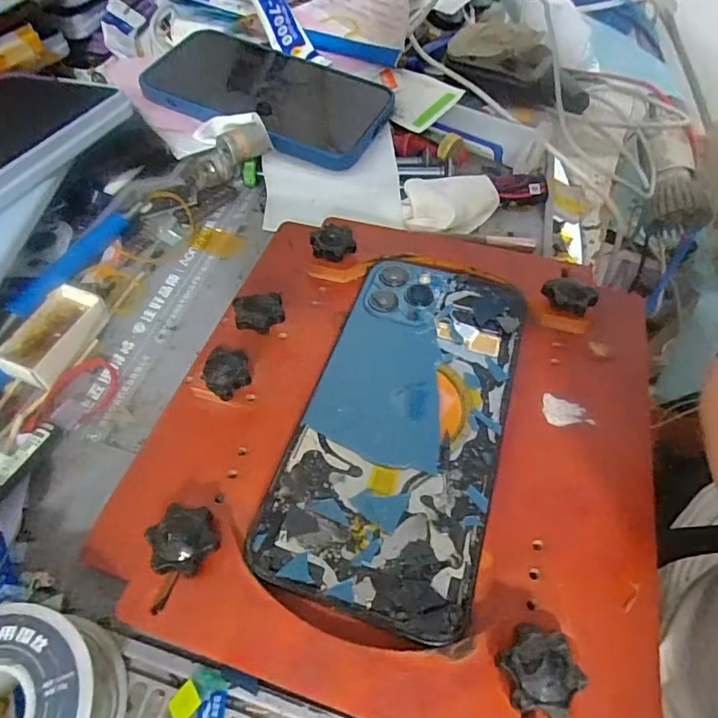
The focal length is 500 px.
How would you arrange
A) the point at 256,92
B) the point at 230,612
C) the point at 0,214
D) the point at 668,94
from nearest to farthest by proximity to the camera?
1. the point at 230,612
2. the point at 0,214
3. the point at 256,92
4. the point at 668,94

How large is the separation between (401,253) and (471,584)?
0.160m

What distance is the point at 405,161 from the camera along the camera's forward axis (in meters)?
0.322

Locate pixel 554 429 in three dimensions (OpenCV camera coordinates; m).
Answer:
(0.081, 0.029, 0.211)

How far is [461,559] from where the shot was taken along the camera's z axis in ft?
0.570

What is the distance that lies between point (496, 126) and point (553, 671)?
30.5 centimetres

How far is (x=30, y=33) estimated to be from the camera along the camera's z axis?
0.313 meters

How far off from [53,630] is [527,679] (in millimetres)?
136

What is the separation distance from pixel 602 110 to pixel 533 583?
38.4 centimetres

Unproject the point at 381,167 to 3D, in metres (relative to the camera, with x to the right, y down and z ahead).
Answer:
(0.014, -0.121, 0.312)

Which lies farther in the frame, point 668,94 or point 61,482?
point 668,94

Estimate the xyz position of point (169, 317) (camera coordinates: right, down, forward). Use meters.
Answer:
(-0.098, -0.022, 0.255)

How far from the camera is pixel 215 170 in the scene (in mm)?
305

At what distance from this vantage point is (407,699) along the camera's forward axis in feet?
0.490

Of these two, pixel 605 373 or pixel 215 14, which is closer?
pixel 605 373

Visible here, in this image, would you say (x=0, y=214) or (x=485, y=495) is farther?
(x=0, y=214)

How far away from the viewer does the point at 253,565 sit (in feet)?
0.561

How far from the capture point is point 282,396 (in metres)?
0.219

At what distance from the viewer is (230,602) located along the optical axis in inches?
6.47

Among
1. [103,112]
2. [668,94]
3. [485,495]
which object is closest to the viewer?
[485,495]

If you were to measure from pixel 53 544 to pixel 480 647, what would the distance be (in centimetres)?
15.7

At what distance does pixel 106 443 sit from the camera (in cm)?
21.3

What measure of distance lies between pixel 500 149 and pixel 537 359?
16.1cm
